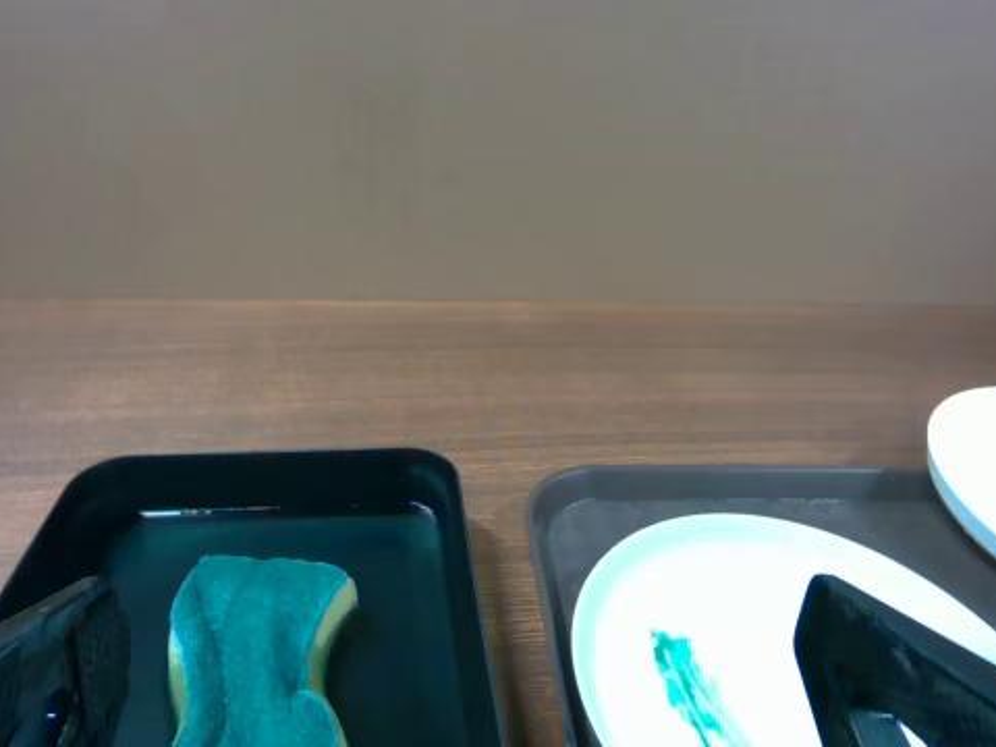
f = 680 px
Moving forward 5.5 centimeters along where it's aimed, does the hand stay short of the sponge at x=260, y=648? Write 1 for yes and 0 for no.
1

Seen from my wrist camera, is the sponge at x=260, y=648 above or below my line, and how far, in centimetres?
Down by 13 centimeters

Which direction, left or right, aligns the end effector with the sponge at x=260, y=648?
Left

